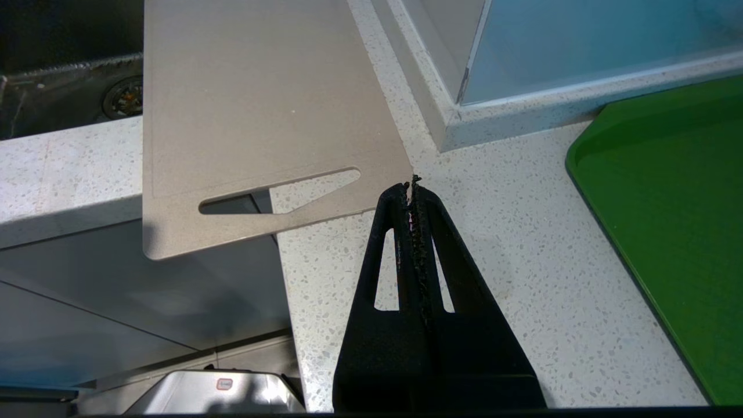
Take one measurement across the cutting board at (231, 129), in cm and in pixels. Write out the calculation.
Actual size ~ 26.2 cm
Endpoints: (143, 129), (396, 129)
Apparent size = 396 - 143 = 253 px
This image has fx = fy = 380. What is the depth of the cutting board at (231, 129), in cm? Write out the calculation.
Distance = focal length * actual size / apparent size = 380 * 26.2 / 253 = 39.4 cm
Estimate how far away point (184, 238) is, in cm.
33.0
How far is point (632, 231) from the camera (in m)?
0.34
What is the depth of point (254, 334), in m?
1.04
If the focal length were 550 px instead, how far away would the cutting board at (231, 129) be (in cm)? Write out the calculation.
Distance = focal length * actual size / apparent size = 550 * 26.2 / 253 = 57.0 cm
